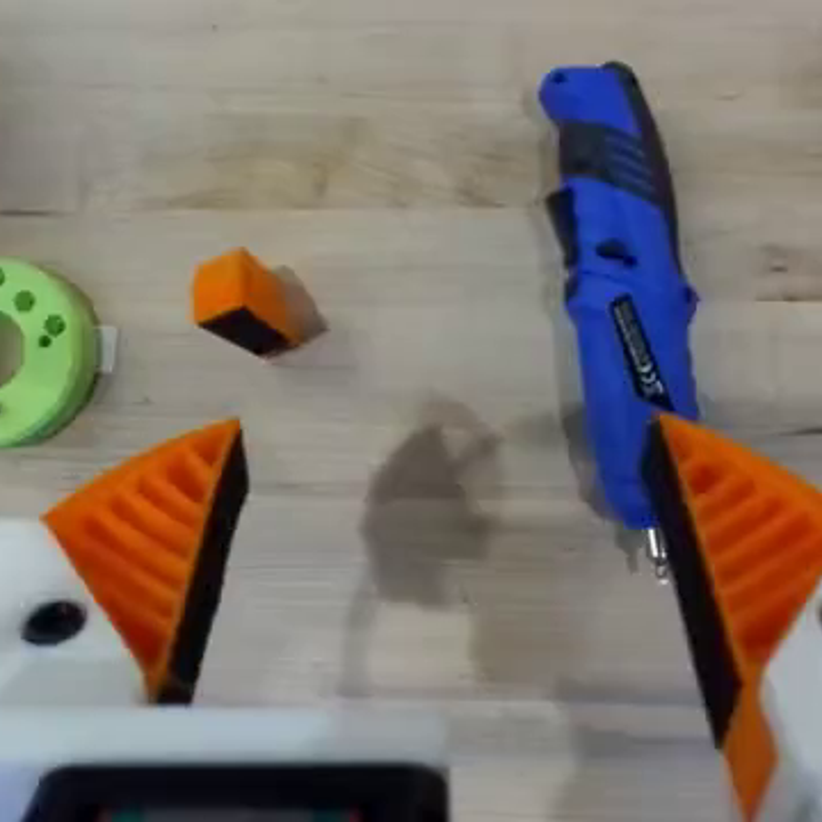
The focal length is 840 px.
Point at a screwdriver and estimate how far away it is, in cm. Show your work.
Location: (613, 204)
Opposite edges: (576, 331), (695, 309)
Span in the image = √((695 - 576)² + (331 - 309)²) = 121 px
Real span ≈ 5.1 cm
Depth = focal length × real span / span in the image = 840 × 5.1 / 121 = 35.4 cm
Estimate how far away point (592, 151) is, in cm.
36.1
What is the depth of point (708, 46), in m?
0.398
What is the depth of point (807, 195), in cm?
38.8
